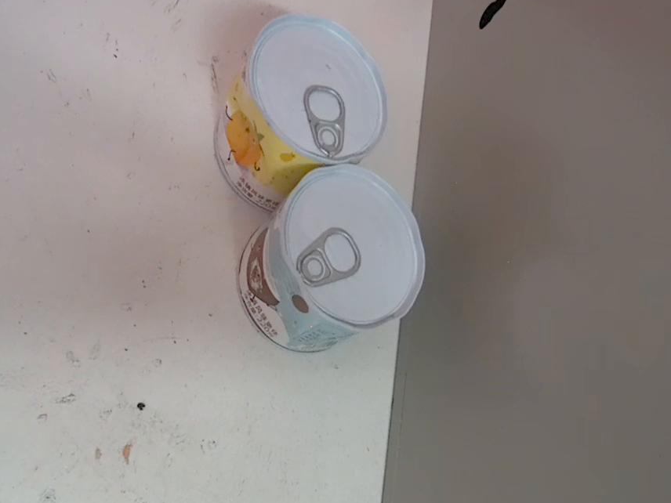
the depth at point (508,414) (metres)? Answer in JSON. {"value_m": 0.22}
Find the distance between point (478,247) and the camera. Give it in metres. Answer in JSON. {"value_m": 0.28}
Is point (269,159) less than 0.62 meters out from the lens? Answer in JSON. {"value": true}
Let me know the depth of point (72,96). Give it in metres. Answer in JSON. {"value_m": 0.27}
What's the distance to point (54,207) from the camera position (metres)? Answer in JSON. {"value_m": 0.24}
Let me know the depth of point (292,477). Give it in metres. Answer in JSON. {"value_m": 0.26}
